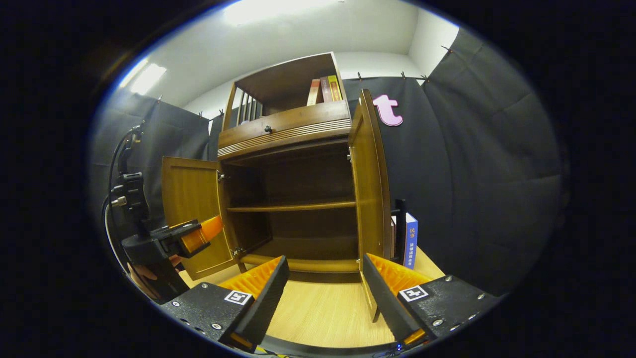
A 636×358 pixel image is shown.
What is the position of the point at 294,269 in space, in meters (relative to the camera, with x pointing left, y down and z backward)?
(0.105, 0.410, -0.562)

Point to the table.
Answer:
[323, 313]

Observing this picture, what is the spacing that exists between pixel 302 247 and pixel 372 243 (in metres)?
0.622

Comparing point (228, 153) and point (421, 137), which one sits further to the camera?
point (421, 137)

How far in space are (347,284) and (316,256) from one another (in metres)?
0.209

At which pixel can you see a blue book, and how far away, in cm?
(410, 239), 44.8 cm

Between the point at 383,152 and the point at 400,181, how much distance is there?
81.0cm

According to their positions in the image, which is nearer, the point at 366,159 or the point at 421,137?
the point at 366,159

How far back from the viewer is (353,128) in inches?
13.47

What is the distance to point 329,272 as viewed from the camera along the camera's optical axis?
0.522 m

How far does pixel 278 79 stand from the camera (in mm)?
748

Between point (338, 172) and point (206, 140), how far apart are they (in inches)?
55.55

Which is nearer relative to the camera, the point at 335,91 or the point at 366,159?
the point at 366,159

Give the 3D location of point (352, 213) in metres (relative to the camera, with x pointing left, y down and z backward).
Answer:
(-0.186, 0.195, -0.867)

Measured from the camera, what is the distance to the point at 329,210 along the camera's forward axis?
0.902 meters

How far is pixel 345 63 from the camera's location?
51.05 inches

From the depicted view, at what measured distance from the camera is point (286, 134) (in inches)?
20.78

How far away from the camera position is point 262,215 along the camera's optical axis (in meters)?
0.914

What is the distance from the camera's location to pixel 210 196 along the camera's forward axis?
1.800 ft
